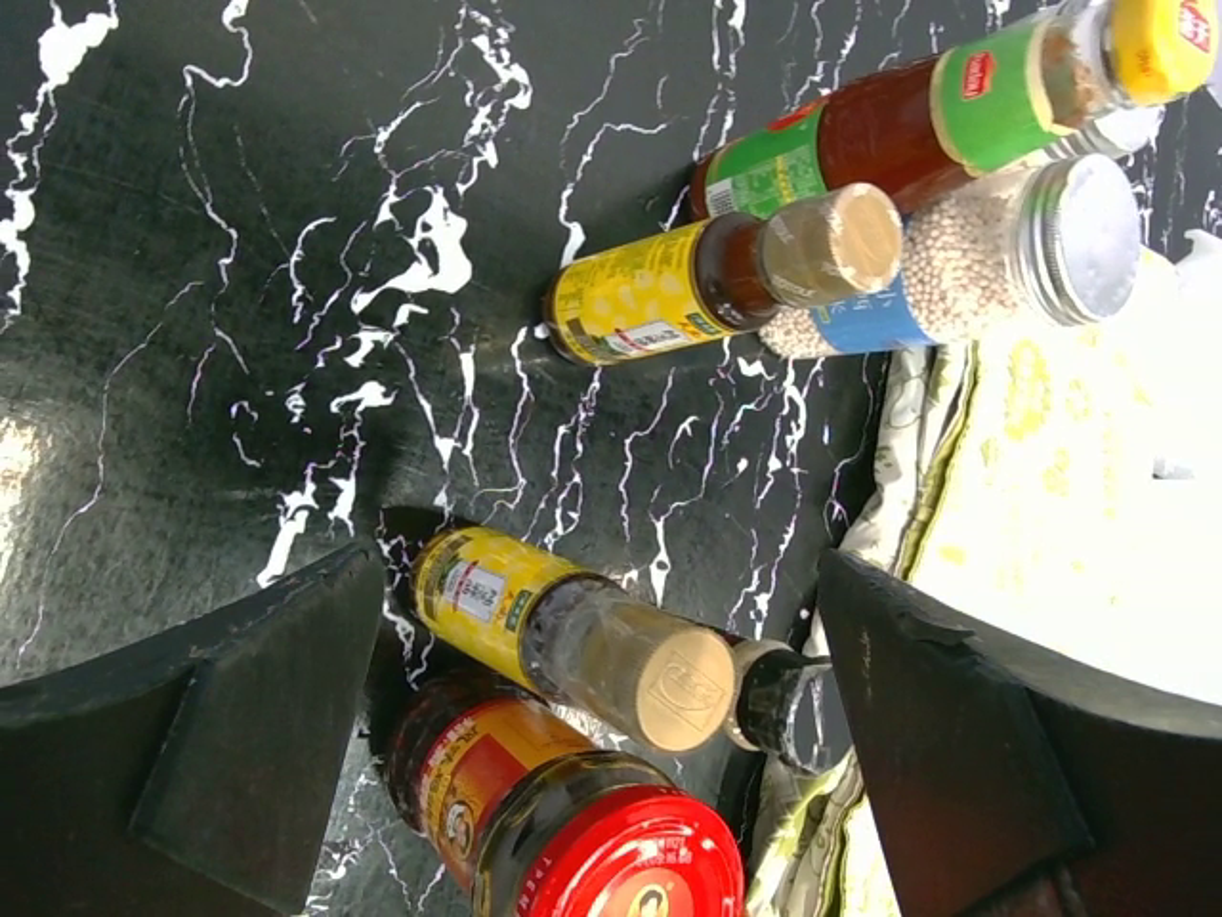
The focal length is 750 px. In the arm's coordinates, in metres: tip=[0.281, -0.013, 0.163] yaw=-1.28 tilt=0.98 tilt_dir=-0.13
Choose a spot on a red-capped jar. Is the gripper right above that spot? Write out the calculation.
Red-capped jar: pixel (554, 826)
Going straight down, the gripper lands at: (397, 511)
Offset right in the image ≈ 0.005 m
Offset up in the image ≈ -0.069 m
Image right, in the arm's axes = (cos(yaw), sin(yaw)) = (cos(-1.28), sin(-1.28)) = (0.287, -0.958)
Image up, in the arm's axes = (-sin(yaw), cos(yaw)) = (0.958, 0.287)
Move = offset right × image right + offset up × image up = 0.005 × (0.287, -0.958) + (-0.069) × (0.958, 0.287) = (-0.065, -0.025) m
Goal = tip + move = (0.281, -0.013) + (-0.065, -0.025) = (0.216, -0.038) m
Length of the move = √((-0.065)² + (-0.025)²) = 0.070 m
Lined up (within 0.02 m)? 0.070 ≥ 0.02, so no
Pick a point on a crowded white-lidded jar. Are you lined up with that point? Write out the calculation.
Crowded white-lidded jar: pixel (1037, 247)
Going straight down, the gripper lands at: (397, 511)
Offset right in the image ≈ 0.171 m
Offset up in the image ≈ 0.092 m
Image right, in the arm's axes = (cos(yaw), sin(yaw)) = (cos(-1.28), sin(-1.28)) = (0.287, -0.958)
Image up, in the arm's axes = (-sin(yaw), cos(yaw)) = (0.958, 0.287)
Move = offset right × image right + offset up × image up = 0.171 × (0.287, -0.958) + 0.092 × (0.958, 0.287) = (0.137, -0.137) m
Goal = tip + move = (0.281, -0.013) + (0.137, -0.137) = (0.418, -0.150) m
Length of the move = √(0.137² + (-0.137)²) = 0.194 m
Lined up (within 0.02 m)? 0.194 ≥ 0.02, so no
